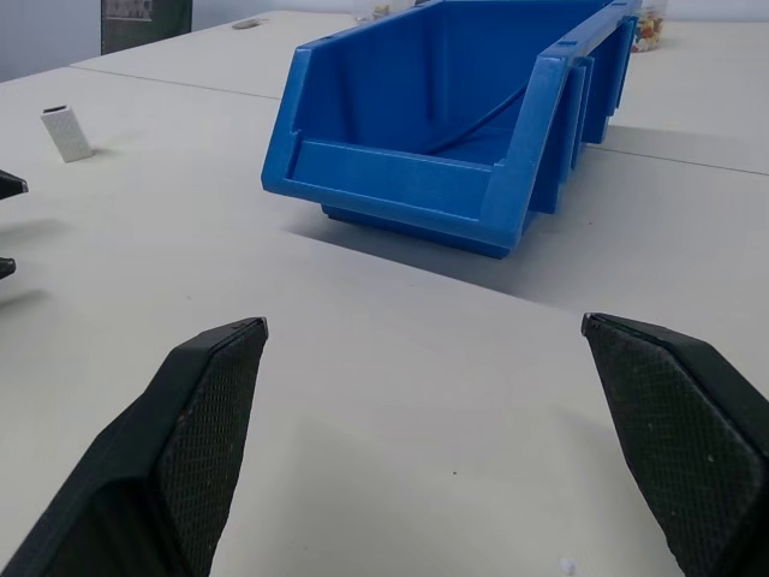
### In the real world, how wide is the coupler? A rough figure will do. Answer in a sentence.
Measured across, the coupler comes to 2 cm.

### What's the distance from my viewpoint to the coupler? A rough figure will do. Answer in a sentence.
The distance between the camera and the coupler comes out to 33 cm.

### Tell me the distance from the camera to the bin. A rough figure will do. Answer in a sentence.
Looking through the camera, the bin is about 31 cm away.

